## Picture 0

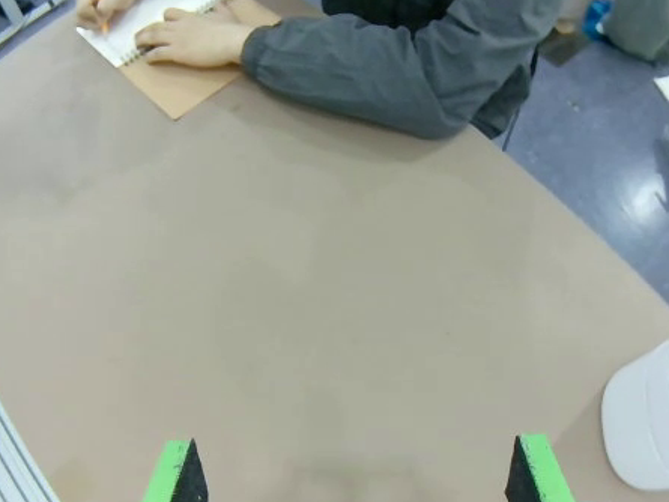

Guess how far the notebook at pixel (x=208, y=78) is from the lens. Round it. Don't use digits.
sixty-five centimetres
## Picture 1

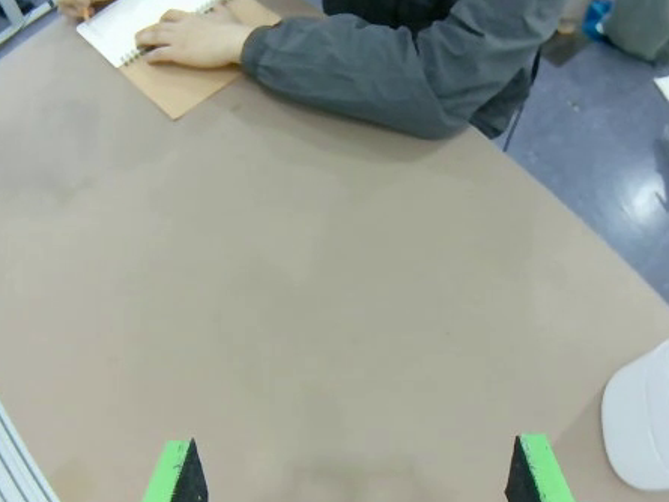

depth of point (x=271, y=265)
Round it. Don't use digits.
fifty-four centimetres
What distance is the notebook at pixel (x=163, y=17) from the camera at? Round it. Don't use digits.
sixty-six centimetres
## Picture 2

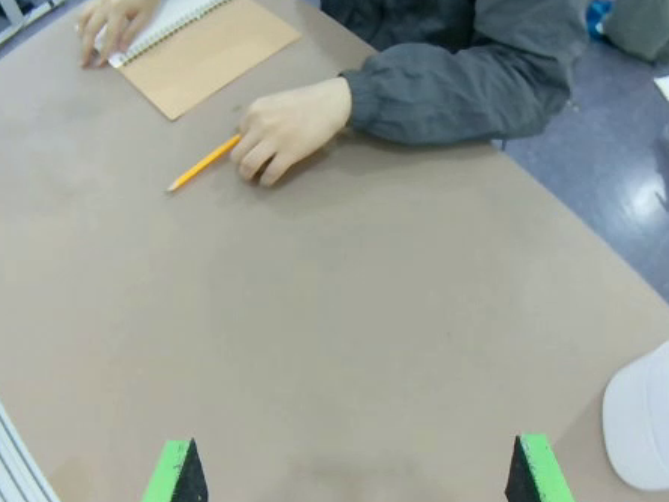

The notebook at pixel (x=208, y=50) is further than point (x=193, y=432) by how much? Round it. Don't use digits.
twenty centimetres
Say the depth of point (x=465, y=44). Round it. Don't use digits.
sixty-seven centimetres
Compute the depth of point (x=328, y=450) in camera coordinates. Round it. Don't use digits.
forty-six centimetres
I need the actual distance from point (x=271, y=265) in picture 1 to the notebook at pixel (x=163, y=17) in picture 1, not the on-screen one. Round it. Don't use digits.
thirty-eight centimetres
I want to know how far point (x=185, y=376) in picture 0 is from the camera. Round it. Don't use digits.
forty-nine centimetres
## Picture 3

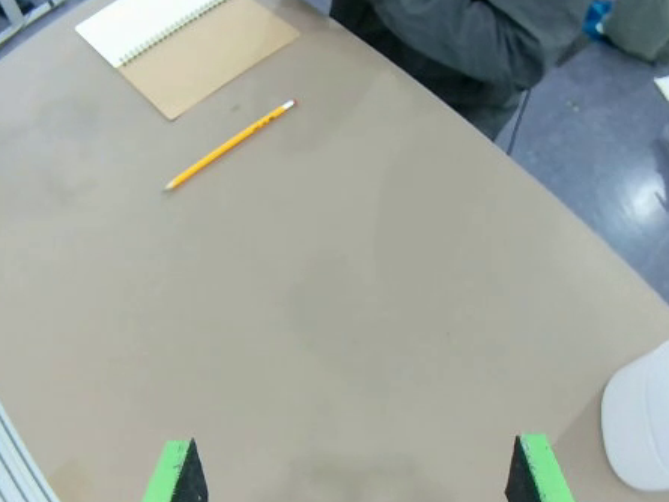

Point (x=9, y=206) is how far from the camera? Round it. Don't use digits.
fifty-eight centimetres
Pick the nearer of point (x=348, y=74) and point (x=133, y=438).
point (x=133, y=438)
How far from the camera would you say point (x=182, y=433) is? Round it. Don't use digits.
forty-seven centimetres
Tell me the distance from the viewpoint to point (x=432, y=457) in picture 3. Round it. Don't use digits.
forty-six centimetres
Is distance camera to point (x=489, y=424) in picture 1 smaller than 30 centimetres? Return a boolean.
false
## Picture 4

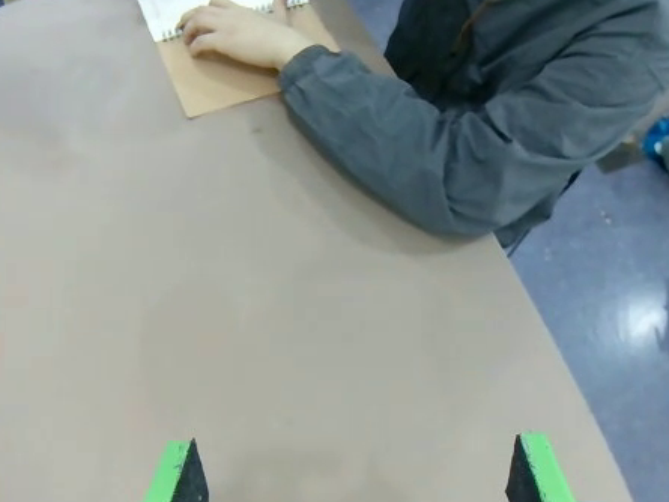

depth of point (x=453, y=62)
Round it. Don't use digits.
sixty-five centimetres
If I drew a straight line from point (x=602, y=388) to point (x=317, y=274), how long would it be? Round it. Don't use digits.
one hundred thirty-one centimetres
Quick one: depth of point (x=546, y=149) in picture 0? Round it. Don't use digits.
one hundred seventy centimetres
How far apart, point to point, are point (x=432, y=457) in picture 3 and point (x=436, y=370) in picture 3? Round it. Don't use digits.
eight centimetres
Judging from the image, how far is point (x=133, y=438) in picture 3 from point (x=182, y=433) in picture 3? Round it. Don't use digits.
five centimetres
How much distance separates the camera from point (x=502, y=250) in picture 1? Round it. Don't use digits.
fifty-four centimetres
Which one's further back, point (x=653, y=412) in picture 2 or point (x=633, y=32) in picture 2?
point (x=633, y=32) in picture 2
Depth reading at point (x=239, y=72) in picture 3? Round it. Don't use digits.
sixty-five centimetres
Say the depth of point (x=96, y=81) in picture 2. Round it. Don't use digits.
sixty-six centimetres
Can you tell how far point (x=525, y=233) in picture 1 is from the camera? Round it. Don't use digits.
fifty-five centimetres
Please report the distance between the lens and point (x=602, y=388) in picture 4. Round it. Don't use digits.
one hundred forty-seven centimetres
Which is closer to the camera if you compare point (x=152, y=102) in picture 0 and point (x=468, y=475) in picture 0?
point (x=468, y=475) in picture 0
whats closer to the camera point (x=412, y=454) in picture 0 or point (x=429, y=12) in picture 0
point (x=412, y=454) in picture 0
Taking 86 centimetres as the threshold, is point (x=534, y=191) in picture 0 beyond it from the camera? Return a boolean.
false
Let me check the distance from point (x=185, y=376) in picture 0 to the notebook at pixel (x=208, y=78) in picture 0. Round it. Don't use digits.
thirty-seven centimetres
